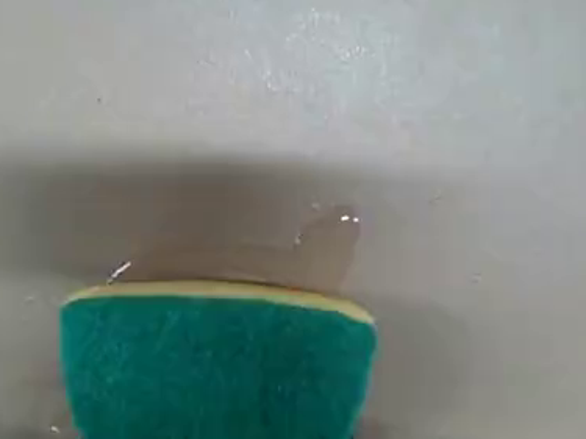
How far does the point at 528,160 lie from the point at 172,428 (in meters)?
0.109

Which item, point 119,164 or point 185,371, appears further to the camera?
point 119,164

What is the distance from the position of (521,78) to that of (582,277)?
54 mm

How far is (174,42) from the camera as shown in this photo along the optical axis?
0.148 m

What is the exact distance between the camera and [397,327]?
0.530 ft

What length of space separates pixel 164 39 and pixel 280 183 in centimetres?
4.5

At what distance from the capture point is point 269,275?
0.157 meters

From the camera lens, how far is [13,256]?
0.153 m

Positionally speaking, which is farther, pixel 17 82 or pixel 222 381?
pixel 17 82

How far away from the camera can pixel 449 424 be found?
166 millimetres

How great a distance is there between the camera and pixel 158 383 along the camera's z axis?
116mm

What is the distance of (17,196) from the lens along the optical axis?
0.495 ft

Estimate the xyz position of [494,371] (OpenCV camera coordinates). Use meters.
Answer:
(0.055, 0.041, 0.165)

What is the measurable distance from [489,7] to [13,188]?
0.126 m

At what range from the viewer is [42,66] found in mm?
147

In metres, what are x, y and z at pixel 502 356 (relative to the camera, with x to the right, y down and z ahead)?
(0.057, 0.037, 0.164)

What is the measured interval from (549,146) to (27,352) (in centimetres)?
14.6

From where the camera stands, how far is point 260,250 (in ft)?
0.512

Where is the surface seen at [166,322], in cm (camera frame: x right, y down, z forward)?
(-2.5, 2.1, 11.7)

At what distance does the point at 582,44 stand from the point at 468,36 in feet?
0.092

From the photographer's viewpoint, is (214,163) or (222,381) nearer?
(222,381)
